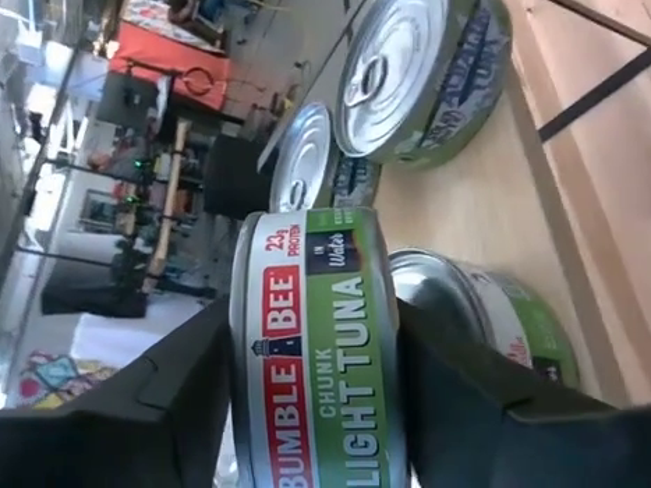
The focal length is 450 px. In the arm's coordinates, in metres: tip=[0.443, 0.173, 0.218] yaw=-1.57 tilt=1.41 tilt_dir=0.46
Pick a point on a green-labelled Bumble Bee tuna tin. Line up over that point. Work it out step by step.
Green-labelled Bumble Bee tuna tin: pixel (312, 363)
Spot straight below the gripper: (560, 366)
Offset right in the picture ≈ 0.016 m (as if seen from straight overhead; perspective puts the point's pixel left of the landing spot)
Offset up in the picture ≈ -0.021 m
Picture right, in the arm's axes = (cos(yaw), sin(yaw)) = (cos(-1.57), sin(-1.57)) = (0.001, -1.000)
Picture up, in the arm's axes = (-sin(yaw), cos(yaw)) = (1.000, 0.001)
Move = offset right * picture right + offset up * picture up = 0.016 * (0.001, -1.000) + (-0.021) * (1.000, 0.001) = (-0.021, -0.016) m
Goal = tip + move = (0.443, 0.173) + (-0.021, -0.016) = (0.422, 0.157) m
Distance to move = sqrt((-0.021)^2 + (-0.016)^2) = 0.026 m
Already lined up (within 0.02 m)? 0.026 >= 0.02, so no
